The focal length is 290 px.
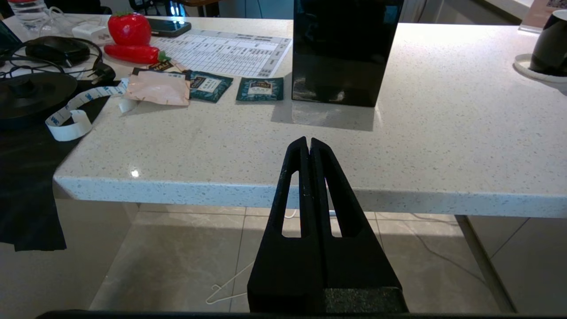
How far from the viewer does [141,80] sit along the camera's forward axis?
45.7cm

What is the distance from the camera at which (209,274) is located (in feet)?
4.033

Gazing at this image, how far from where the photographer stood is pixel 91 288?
114.7 centimetres

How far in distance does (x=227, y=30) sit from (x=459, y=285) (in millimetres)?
1283

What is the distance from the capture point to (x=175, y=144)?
382 mm

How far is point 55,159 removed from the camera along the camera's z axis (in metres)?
0.359

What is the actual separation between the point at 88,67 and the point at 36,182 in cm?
29.0

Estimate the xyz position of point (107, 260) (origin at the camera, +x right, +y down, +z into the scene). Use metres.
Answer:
(-0.765, 0.421, 1.234)

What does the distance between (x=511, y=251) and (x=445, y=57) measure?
86.9 cm

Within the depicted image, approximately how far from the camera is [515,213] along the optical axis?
1.137 feet

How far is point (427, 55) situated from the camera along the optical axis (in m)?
0.616

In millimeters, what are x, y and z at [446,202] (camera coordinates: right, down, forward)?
(190, 46, 337)

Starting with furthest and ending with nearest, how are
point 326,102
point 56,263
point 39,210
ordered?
point 56,263, point 326,102, point 39,210

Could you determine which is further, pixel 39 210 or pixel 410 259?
pixel 410 259

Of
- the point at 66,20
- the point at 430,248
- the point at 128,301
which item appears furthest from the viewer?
the point at 430,248

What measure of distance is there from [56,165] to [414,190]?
1.415 ft

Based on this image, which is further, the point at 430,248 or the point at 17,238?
the point at 430,248

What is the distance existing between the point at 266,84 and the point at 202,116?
136 millimetres

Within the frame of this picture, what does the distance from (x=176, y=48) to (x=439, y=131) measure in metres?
0.557

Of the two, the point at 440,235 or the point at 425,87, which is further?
the point at 440,235

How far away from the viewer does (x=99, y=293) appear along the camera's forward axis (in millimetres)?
1173

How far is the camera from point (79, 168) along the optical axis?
13.77 inches

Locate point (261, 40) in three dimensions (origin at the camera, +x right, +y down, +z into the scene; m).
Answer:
(-0.053, -0.288, 0.672)
